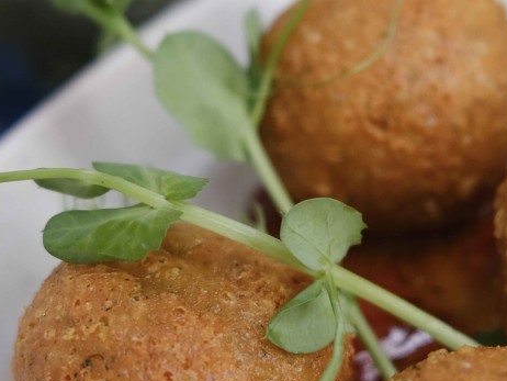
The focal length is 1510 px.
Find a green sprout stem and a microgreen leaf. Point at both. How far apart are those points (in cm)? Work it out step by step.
Green sprout stem: at (236, 234), depth ≈ 20.5 cm
Microgreen leaf: at (106, 233), depth ≈ 20.1 cm
Gap across the image ≈ 1.7 cm
Depth gap = 20.5 − 20.1 = 0.4 cm
Straight-line distance = √(gap across the image² + depth gap²) = √(1.7² + 0.4²) = 1.7 cm
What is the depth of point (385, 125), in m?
0.229
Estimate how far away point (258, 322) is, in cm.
20.1
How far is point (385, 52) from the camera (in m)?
0.229
